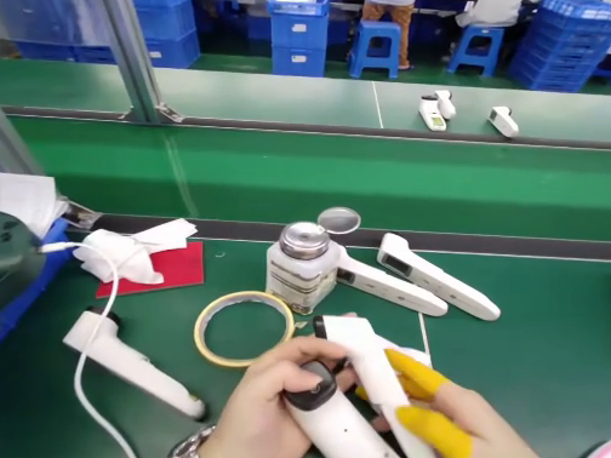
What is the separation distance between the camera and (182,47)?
2.782 meters

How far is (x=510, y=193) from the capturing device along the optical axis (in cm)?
67.3

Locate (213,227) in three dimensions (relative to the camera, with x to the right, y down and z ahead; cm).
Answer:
(-11.3, -0.5, 48.1)

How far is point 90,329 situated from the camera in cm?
34.5

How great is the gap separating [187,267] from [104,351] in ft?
0.419

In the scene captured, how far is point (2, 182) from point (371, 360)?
0.422m

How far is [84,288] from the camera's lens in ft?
1.352

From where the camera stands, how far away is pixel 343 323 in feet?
0.971

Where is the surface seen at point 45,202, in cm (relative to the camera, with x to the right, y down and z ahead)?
(-26.6, -3.9, 40.4)

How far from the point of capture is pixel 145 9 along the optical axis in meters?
2.410

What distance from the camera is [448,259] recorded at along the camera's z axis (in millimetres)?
484

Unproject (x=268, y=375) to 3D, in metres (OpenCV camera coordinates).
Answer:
(-0.021, 0.115, 0.250)

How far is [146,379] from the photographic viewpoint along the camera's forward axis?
0.318 m

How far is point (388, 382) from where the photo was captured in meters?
0.280
